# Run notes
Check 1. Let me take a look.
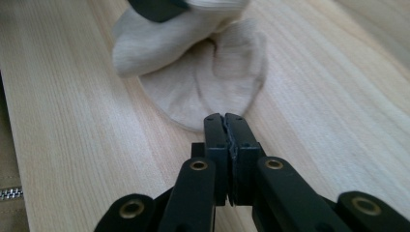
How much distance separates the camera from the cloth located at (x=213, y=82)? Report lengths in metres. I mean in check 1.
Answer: 0.121 m
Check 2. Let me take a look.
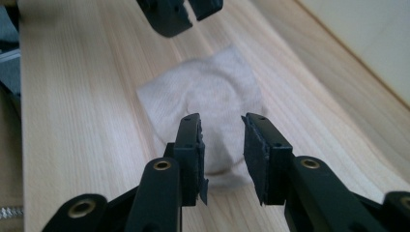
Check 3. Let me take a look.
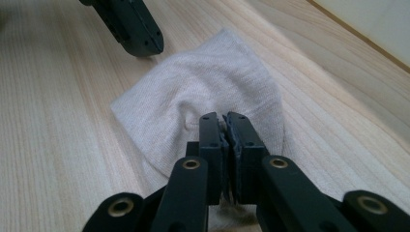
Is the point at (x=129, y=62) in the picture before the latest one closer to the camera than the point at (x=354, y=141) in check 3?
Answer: No
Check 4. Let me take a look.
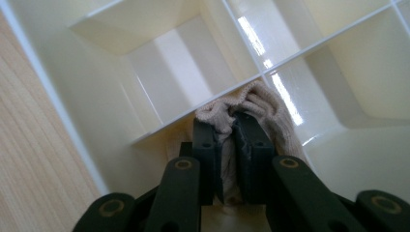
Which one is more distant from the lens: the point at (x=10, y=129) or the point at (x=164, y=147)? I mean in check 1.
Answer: The point at (x=10, y=129)
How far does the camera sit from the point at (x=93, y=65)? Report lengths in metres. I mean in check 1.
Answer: 0.150 m
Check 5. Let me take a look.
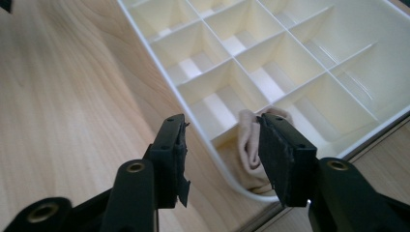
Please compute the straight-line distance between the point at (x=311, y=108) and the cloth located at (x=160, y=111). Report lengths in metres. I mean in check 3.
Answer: 0.090 m
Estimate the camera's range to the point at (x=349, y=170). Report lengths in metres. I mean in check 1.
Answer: 0.106 m
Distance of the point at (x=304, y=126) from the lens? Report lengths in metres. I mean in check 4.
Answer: 0.135 m
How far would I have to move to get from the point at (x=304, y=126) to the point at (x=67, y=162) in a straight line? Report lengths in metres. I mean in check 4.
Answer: 0.158 m
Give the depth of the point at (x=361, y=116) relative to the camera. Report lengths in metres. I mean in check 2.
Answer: 0.155 m
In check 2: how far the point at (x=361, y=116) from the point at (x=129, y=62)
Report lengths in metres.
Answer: 0.195 m
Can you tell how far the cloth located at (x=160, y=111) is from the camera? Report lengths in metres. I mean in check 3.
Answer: 0.100 m
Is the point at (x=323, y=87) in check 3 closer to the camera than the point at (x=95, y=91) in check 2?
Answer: Yes
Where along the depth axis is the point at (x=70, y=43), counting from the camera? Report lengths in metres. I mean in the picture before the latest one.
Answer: 0.085 m
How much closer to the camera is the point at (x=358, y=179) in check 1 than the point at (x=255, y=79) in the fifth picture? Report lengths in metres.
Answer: 0.137 m
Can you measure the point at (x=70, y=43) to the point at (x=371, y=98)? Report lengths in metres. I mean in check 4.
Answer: 0.159 m
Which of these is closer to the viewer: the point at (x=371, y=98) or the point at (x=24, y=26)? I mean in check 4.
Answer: The point at (x=24, y=26)
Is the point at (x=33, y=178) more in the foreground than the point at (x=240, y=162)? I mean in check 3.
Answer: No
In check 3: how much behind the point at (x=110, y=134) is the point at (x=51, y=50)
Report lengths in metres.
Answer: 0.041 m
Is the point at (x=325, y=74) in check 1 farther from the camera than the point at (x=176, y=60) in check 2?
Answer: No
